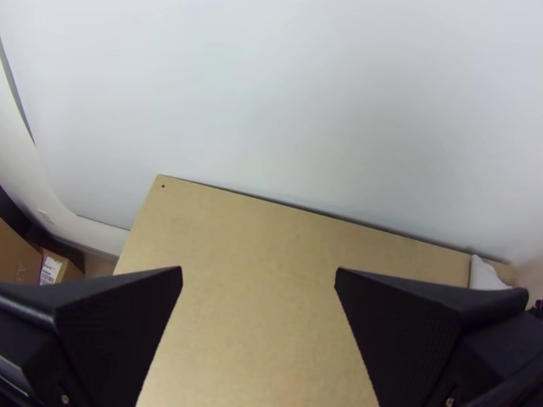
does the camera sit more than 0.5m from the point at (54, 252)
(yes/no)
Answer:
yes
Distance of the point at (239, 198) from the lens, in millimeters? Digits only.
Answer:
519
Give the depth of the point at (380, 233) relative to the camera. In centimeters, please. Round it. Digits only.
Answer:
55
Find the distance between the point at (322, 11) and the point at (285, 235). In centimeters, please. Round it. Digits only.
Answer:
39
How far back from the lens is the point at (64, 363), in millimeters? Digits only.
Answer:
33
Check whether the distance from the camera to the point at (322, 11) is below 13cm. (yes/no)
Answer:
no
